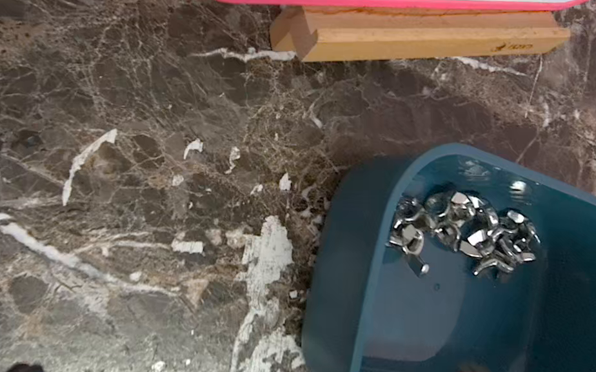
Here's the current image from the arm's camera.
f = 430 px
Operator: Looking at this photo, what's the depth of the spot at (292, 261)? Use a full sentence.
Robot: Along the camera's viewing axis, the spot at (292, 261) is 0.27 meters out.
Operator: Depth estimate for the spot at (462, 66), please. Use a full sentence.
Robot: The range from the camera to the spot at (462, 66) is 0.33 meters.
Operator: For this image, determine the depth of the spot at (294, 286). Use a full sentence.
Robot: From where the picture was taken, the spot at (294, 286) is about 0.27 meters away.
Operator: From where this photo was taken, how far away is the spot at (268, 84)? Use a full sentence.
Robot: As far as I can tell, the spot at (268, 84) is 0.25 meters from the camera.
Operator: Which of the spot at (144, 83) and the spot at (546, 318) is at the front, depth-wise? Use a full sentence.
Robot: Of the spot at (144, 83) and the spot at (546, 318), the shallower in depth is the spot at (144, 83).
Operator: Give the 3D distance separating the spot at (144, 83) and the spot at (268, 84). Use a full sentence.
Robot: The distance of the spot at (144, 83) from the spot at (268, 84) is about 0.07 meters.
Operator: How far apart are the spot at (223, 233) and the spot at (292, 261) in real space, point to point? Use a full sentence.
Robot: The estimated distance from the spot at (292, 261) to the spot at (223, 233) is 0.05 meters.
